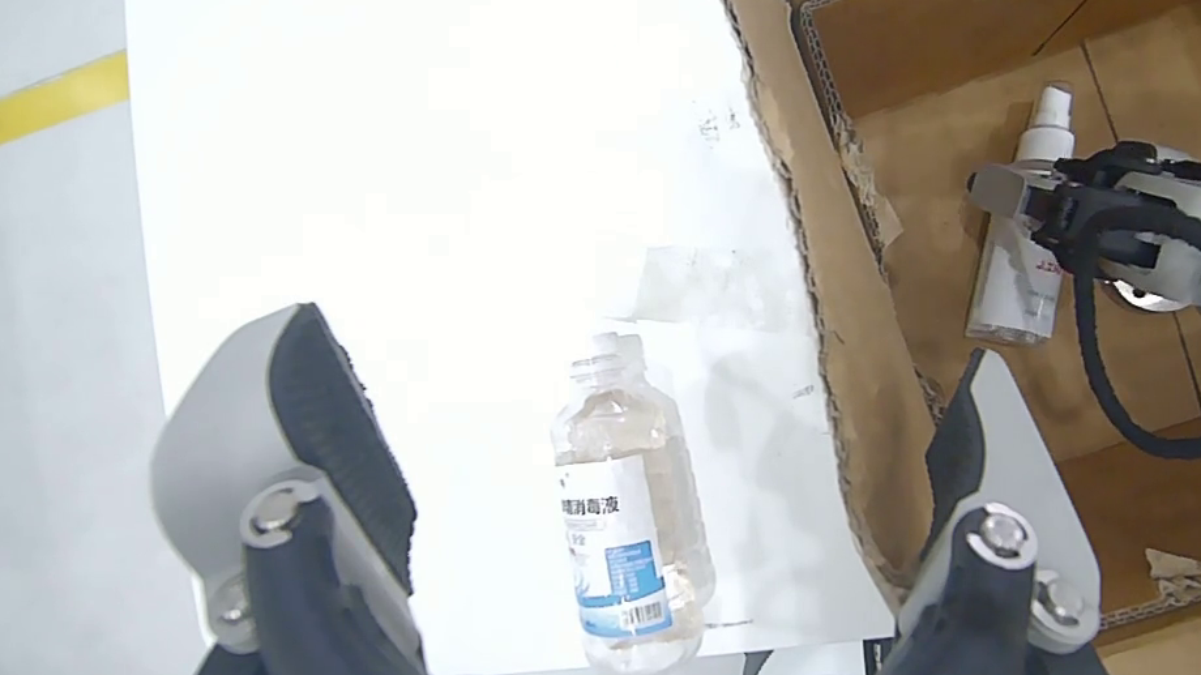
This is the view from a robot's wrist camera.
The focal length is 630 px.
If the two objects switched spots, which would shift right in the camera's view, the white spray bottle at [1018, 282] or the white label at [618, 584]?
A) the white label
B) the white spray bottle
Answer: A)
Suppose the white label at [618, 584] gets towed away from the white spray bottle at [1018, 282]. Which side of the white label at [618, 584] is at the back, left or right?
A) left
B) right
Answer: B)
